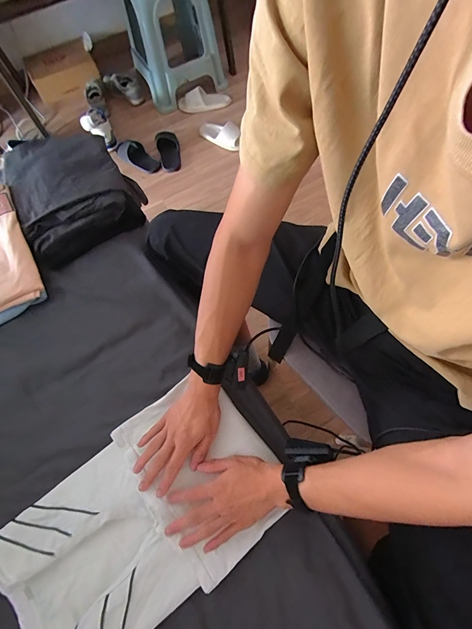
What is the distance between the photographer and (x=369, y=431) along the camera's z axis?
529 millimetres

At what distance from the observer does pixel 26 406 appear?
60.8 cm

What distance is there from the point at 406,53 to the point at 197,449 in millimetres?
529

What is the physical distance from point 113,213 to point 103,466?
1.764 ft

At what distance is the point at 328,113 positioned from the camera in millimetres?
251

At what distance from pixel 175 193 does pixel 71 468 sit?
1.161 metres

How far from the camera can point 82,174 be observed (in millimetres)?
745

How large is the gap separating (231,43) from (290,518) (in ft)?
6.859

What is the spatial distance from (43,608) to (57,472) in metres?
0.190

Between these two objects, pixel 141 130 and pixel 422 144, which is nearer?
pixel 422 144

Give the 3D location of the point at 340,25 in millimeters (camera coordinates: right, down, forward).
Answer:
(72, -197, 212)

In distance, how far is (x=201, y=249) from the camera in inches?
24.76

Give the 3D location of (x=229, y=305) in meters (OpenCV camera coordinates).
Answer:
(-0.009, -0.012, 0.449)

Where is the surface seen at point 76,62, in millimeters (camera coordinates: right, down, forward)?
(-836, -1322, 1655)

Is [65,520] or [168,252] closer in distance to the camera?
[65,520]

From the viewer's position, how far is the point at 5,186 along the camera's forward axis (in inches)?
30.62

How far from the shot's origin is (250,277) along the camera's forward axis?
1.453 feet

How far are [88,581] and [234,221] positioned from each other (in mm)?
593

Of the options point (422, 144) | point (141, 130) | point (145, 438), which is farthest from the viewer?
point (141, 130)

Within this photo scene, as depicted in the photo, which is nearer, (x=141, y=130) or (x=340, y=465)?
(x=340, y=465)

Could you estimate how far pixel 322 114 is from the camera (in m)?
0.253

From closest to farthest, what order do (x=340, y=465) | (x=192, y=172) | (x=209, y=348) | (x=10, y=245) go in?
(x=340, y=465), (x=209, y=348), (x=10, y=245), (x=192, y=172)

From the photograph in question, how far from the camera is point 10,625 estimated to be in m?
0.469
